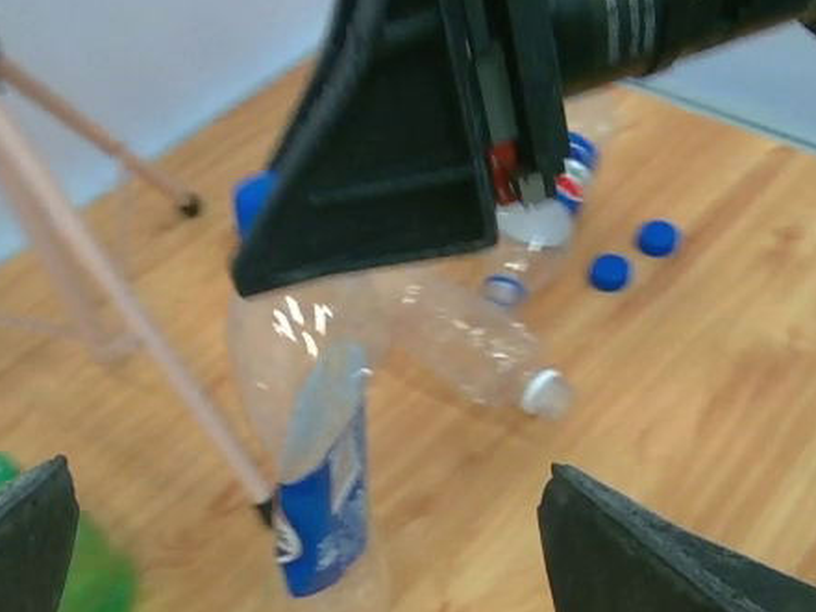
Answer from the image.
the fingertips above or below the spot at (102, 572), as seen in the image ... above
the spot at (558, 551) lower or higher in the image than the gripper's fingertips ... lower
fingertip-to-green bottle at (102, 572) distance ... 0.329 m
